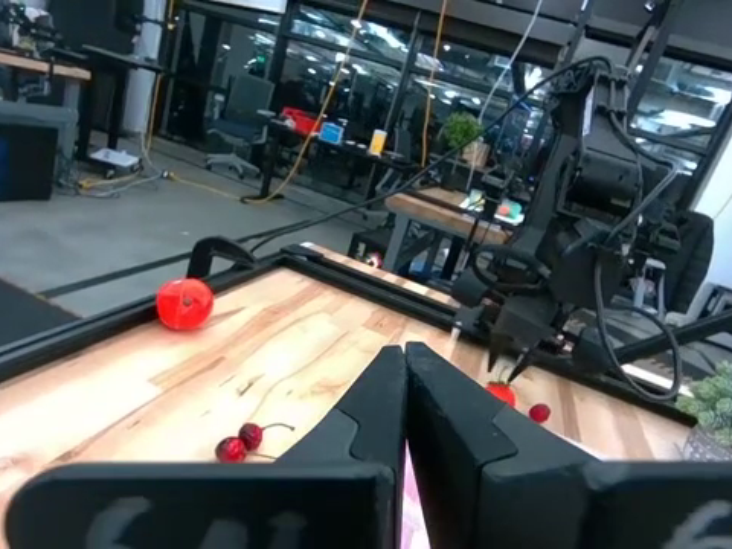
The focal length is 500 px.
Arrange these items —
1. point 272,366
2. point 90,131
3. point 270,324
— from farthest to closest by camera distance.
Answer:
1. point 90,131
2. point 270,324
3. point 272,366

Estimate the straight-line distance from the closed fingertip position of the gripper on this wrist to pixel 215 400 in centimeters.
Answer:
39.7

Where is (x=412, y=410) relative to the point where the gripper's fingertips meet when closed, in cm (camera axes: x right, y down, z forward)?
(0.1, 0.4, -2.1)

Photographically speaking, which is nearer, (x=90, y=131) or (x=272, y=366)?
(x=272, y=366)

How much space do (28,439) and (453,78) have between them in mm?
4645

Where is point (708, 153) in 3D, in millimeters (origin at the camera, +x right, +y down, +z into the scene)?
(2852, -1010, 4148)

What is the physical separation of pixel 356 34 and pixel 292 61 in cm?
68.8

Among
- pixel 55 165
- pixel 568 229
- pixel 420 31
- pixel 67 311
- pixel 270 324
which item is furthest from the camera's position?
pixel 420 31

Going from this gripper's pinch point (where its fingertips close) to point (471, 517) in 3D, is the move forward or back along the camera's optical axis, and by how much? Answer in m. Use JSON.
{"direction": "back", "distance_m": 0.046}

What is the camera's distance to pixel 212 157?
5431 millimetres

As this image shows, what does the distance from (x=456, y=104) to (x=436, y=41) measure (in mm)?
577

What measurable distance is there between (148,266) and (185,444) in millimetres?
2651

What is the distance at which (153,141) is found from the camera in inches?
213.37

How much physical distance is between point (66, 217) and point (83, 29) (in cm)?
153.7

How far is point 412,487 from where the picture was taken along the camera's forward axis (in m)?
0.336

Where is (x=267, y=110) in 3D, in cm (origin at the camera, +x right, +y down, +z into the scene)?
(-98.1, -163.0, 489.8)

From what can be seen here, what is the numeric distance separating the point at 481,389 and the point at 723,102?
16.950 feet

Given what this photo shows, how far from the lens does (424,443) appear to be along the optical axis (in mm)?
86

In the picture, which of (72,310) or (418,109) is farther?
(418,109)

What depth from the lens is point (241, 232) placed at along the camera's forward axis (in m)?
3.968

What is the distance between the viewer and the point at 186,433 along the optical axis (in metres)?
0.408

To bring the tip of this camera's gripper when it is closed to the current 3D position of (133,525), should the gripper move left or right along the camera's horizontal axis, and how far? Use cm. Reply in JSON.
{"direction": "left", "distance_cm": 2.5}

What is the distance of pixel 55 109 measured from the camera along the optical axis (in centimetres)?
338.6

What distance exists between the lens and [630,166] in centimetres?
51.7

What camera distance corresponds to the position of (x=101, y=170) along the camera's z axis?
4075 millimetres

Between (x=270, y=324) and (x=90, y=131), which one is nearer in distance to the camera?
(x=270, y=324)

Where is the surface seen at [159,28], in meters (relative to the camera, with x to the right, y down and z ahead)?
(-1.962, -2.336, 4.626)
